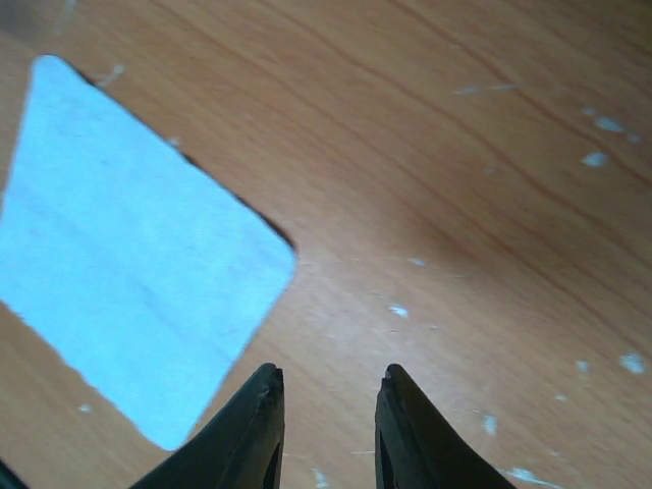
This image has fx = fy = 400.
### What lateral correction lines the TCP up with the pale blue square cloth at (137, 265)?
left: 8.4 centimeters

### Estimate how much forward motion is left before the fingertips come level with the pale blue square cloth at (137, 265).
7.6 centimeters

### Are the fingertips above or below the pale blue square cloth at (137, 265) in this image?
below

